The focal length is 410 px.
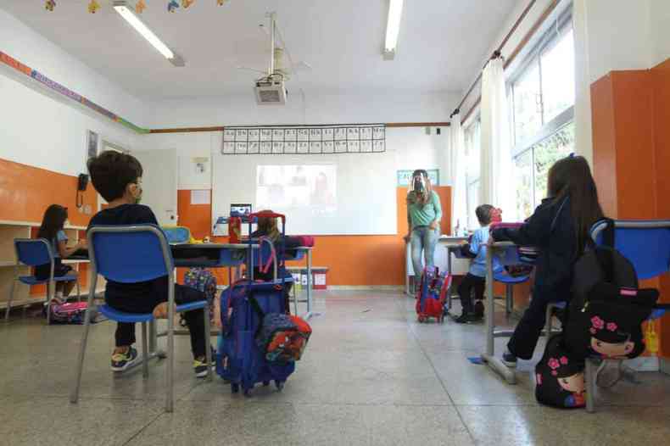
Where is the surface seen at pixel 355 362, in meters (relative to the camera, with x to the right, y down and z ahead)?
(0.11, 0.75, 2.22)

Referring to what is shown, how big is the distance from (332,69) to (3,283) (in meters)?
4.69

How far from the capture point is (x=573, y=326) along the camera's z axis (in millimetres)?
1505

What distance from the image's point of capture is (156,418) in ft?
4.79

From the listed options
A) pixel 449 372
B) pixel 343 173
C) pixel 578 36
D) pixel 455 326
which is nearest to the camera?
pixel 449 372

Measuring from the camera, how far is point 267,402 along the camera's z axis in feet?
5.29

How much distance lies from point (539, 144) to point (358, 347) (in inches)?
111

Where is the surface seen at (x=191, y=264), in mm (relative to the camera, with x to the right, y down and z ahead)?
(-768, 220, 2215)

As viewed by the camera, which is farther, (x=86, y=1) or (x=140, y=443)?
(x=86, y=1)

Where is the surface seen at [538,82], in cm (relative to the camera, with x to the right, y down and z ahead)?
(203, -140, 413)

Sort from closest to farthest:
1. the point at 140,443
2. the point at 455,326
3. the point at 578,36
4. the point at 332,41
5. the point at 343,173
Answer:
1. the point at 140,443
2. the point at 578,36
3. the point at 455,326
4. the point at 332,41
5. the point at 343,173

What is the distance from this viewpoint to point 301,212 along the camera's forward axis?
6762mm

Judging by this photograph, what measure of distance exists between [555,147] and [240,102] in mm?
5063

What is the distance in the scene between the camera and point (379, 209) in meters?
6.69

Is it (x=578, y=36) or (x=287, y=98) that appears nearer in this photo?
(x=578, y=36)

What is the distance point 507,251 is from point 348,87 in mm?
5022

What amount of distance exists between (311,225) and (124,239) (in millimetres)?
5194

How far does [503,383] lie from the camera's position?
1.85 m

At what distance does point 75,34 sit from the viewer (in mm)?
4883

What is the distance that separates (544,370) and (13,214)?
5.18 m

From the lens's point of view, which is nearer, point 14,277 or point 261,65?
point 14,277

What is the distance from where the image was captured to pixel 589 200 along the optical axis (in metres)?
1.79

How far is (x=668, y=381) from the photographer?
1.87 meters
